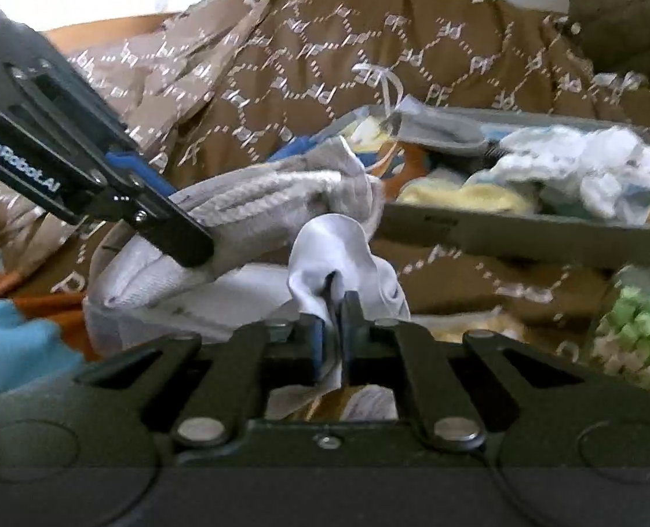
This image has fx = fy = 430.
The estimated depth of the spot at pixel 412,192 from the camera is 29 cm.
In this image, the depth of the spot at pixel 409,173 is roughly 34 cm.
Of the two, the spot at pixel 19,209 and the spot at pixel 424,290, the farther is the spot at pixel 19,209.
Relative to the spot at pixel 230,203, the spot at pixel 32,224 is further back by 8 cm.
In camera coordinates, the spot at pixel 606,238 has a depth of 22 cm.
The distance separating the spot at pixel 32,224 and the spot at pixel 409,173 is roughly 29 cm.
